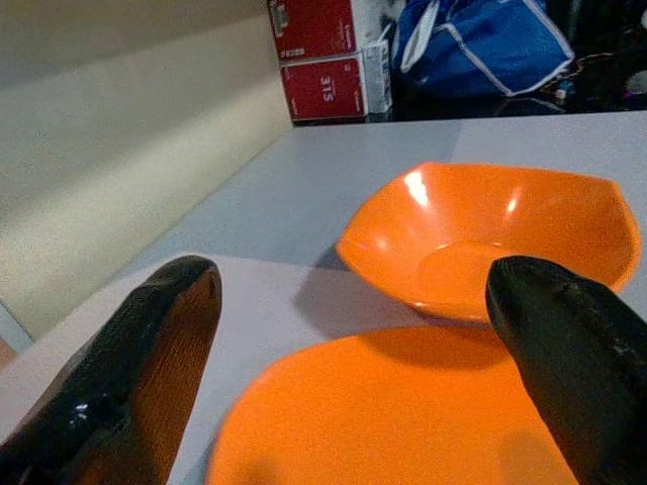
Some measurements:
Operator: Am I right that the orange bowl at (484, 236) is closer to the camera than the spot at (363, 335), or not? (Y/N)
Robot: N
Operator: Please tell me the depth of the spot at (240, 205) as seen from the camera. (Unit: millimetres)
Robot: 492 millimetres
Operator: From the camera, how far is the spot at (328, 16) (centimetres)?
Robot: 65.5 centimetres
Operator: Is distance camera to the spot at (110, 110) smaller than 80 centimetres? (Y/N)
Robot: Y
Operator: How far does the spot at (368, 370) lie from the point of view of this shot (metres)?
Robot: 0.241 metres
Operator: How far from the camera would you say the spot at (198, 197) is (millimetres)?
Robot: 561 millimetres
